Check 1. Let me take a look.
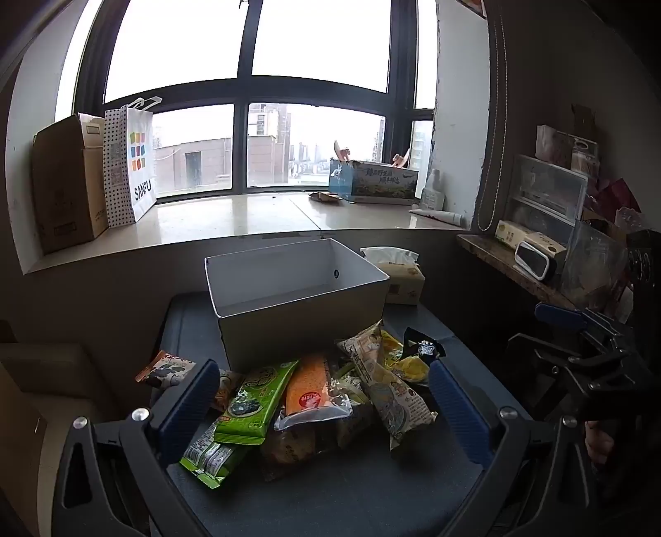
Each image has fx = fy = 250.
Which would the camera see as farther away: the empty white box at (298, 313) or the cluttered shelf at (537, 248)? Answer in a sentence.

Of the empty white box at (298, 313) and the cluttered shelf at (537, 248), the one sitting further away is the cluttered shelf.

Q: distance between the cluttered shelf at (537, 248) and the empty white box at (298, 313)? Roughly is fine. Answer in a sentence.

The Euclidean distance from the cluttered shelf at (537, 248) to the empty white box at (298, 313) measures 679 mm.

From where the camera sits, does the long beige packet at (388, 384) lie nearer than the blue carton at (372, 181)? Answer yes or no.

Yes

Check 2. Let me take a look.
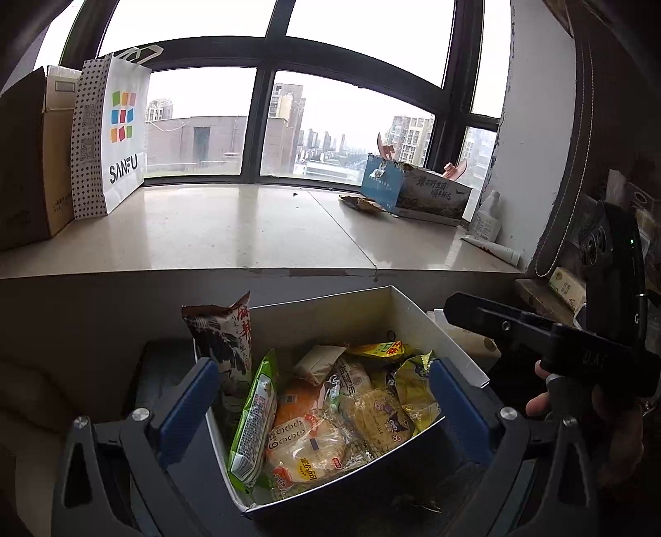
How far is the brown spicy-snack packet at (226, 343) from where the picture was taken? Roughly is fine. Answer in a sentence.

From the viewpoint of this photo, the brown spicy-snack packet at (226, 343) is 228 mm away.

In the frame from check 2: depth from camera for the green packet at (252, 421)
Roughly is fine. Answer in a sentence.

The green packet at (252, 421) is at a depth of 194 mm.

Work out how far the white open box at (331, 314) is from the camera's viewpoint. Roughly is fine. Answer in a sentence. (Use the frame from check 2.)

The white open box at (331, 314) has a depth from the camera of 346 mm.

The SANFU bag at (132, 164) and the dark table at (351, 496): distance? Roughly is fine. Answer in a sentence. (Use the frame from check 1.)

Taking depth into account, the SANFU bag at (132, 164) and the dark table at (351, 496) are 985 mm apart.

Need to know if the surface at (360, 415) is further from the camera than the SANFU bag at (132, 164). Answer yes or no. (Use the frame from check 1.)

No

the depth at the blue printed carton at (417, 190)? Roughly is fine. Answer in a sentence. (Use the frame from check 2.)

The blue printed carton at (417, 190) has a depth from the camera of 680 mm.

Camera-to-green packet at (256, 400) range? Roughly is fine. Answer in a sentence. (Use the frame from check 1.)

Measured from the camera, the green packet at (256, 400) is 279 mm away.

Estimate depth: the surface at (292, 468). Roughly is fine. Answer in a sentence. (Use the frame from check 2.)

The range from the camera to the surface at (292, 468) is 188 mm.

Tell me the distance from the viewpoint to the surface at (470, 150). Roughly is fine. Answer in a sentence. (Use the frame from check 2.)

The z-distance from the camera to the surface at (470, 150) is 782 mm.

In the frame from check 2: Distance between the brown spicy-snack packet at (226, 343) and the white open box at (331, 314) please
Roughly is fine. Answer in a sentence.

A straight line from the brown spicy-snack packet at (226, 343) to the white open box at (331, 314) would be 158 mm long.

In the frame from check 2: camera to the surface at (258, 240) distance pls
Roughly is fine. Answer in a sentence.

The z-distance from the camera to the surface at (258, 240) is 414 mm.

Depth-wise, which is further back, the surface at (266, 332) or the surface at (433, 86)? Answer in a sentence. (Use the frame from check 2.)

Checking the surface at (266, 332) against the surface at (433, 86), the farther from the camera turns out to be the surface at (433, 86).

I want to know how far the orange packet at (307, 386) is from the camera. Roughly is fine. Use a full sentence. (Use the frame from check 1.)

The camera's distance to the orange packet at (307, 386) comes out to 301 mm.

